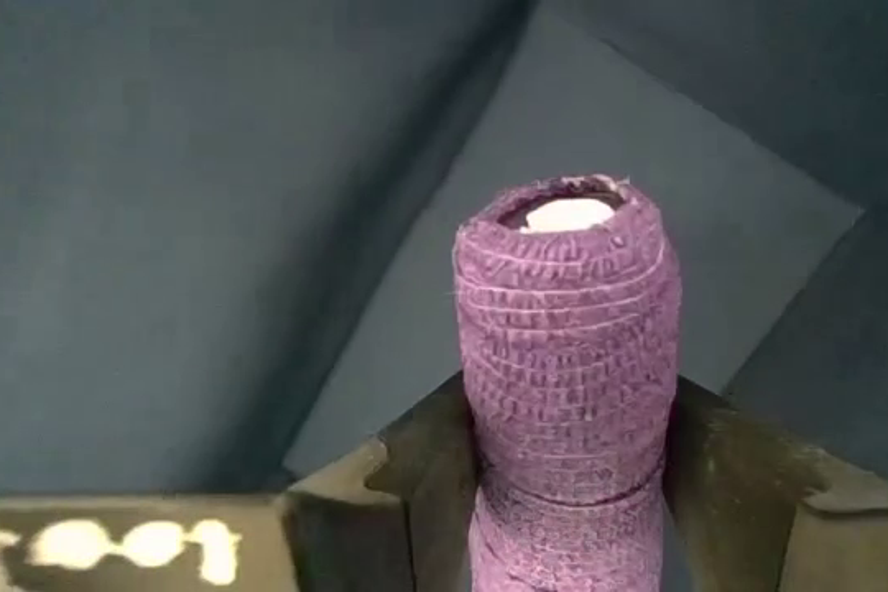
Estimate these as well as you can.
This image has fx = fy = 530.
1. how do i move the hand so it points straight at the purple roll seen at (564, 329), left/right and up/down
left 4 mm / up 25 mm
